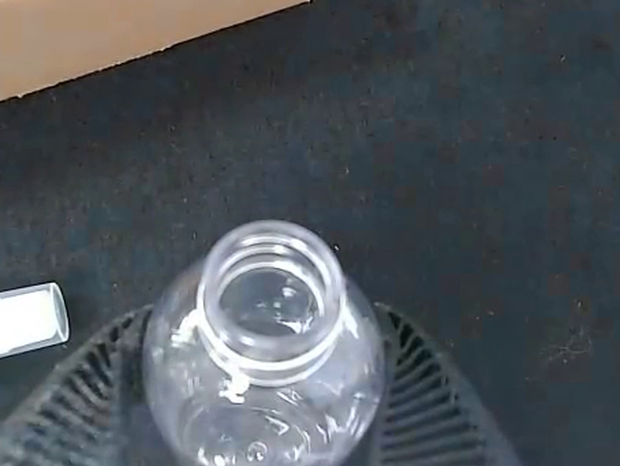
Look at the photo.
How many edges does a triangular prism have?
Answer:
Nine edges
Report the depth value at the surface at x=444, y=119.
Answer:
21.5 cm
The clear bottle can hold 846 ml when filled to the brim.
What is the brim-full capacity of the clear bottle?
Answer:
846 ml
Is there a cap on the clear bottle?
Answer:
No, it's open.
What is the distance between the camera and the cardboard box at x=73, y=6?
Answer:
14.9 cm
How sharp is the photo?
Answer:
The photo is somewhat soft and grainy, without crisp fine detail.
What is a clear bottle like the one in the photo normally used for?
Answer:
It is normally used for holding liquids.
